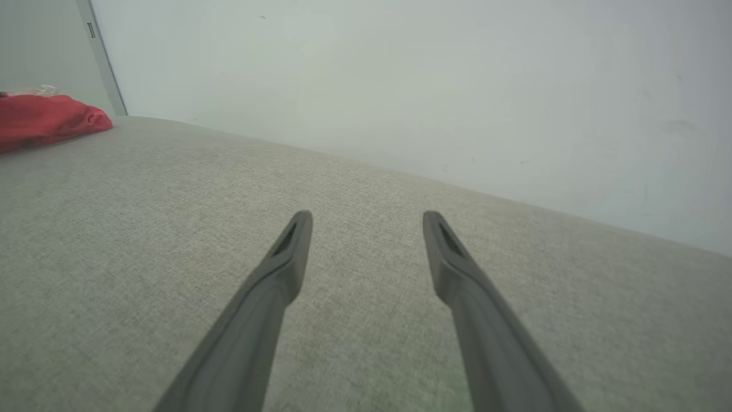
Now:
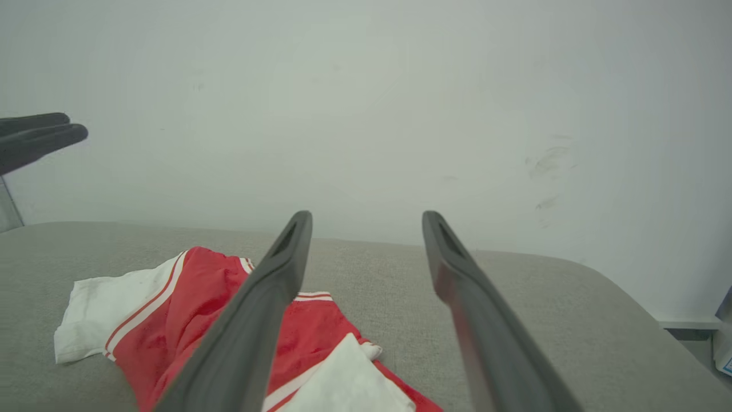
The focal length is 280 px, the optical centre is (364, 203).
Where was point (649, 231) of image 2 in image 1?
out of view
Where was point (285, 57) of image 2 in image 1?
out of view
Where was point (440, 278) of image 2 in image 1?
on the gripper
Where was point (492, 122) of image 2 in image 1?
out of view
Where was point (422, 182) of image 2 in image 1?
[620, 123]
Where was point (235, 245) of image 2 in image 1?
[319, 166]
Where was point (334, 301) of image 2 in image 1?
hidden
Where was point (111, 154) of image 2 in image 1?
[205, 49]
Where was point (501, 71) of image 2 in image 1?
out of view
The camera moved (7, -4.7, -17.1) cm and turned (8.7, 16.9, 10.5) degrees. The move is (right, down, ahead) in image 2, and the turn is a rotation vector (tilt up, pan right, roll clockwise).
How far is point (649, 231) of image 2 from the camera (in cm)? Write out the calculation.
In image 1: out of view, so can't triangulate
Estimated depth ≈ 59.9 cm
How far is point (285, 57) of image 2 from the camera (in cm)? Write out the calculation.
In image 1: out of view, so can't triangulate
Estimated depth ≈ 56.0 cm
